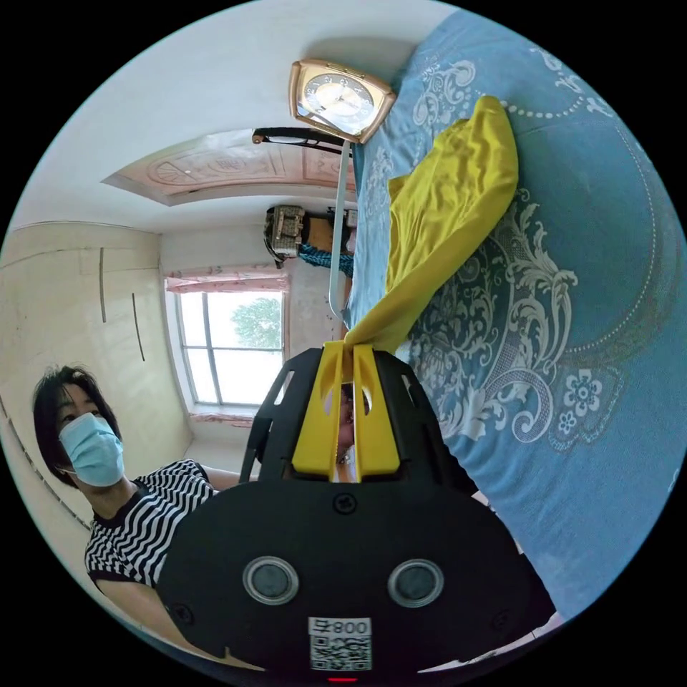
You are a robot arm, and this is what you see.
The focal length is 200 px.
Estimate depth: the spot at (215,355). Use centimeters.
371.9cm.
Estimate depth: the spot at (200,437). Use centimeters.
380.6cm.
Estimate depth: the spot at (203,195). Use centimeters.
152.3cm.
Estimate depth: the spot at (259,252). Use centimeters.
289.8cm.
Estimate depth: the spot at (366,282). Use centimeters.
77.5cm.
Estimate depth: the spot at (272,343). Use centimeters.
385.6cm.
